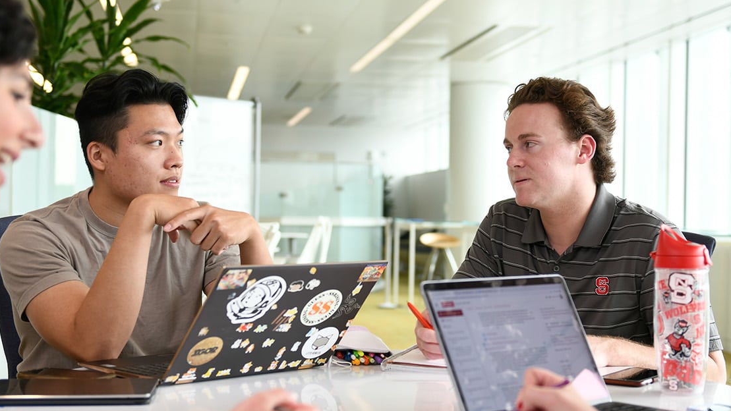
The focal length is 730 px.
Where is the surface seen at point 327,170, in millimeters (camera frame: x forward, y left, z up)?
(9720, 504, 466)

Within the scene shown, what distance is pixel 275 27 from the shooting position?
6.81 metres

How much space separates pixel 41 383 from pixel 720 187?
6.49 metres

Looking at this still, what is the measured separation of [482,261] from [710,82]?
5639 millimetres

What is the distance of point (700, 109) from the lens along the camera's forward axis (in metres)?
6.77

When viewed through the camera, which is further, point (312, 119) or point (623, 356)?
point (312, 119)

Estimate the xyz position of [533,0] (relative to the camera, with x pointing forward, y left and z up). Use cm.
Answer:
(588, -135, 164)

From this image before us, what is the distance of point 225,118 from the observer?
613cm

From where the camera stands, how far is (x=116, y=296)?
1.39 m

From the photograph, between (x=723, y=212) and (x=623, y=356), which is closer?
(x=623, y=356)

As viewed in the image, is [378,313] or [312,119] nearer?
[378,313]

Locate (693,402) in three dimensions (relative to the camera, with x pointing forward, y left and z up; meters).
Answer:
(1.11, -0.50, -0.30)

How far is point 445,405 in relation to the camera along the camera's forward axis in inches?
43.3

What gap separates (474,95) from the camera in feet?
31.0

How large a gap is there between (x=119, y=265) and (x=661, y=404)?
3.22 feet

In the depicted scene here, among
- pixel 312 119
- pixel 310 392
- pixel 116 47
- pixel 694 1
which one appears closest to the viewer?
pixel 310 392

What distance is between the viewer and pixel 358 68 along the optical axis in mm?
8722

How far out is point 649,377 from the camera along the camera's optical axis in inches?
49.4

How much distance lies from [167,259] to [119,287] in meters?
0.33

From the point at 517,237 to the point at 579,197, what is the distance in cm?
19

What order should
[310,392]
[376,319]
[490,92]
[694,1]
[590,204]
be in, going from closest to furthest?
1. [310,392]
2. [590,204]
3. [694,1]
4. [376,319]
5. [490,92]

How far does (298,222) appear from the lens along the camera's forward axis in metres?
9.31

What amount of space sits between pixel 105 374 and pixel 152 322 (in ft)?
1.29
